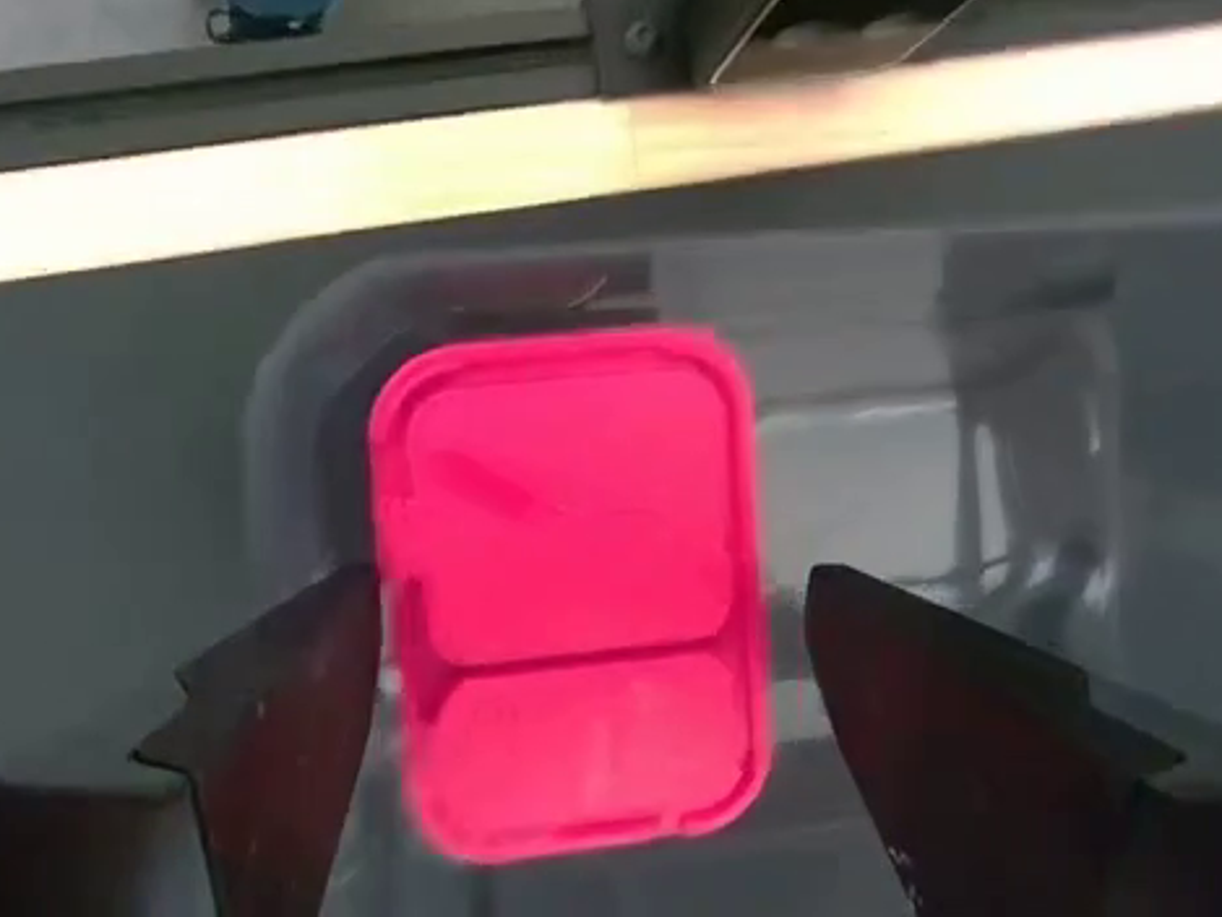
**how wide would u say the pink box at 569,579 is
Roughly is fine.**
Approximately 5 cm.

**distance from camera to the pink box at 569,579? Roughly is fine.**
Approximately 11 cm.

